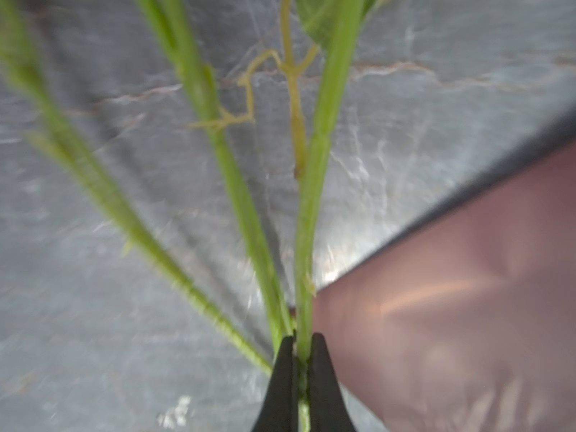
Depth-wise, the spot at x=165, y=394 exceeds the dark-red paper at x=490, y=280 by 52 mm.
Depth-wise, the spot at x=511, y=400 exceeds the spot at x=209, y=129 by 52 mm.
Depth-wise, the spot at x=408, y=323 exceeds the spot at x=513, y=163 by 35 mm.
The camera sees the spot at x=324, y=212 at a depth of 98 mm.
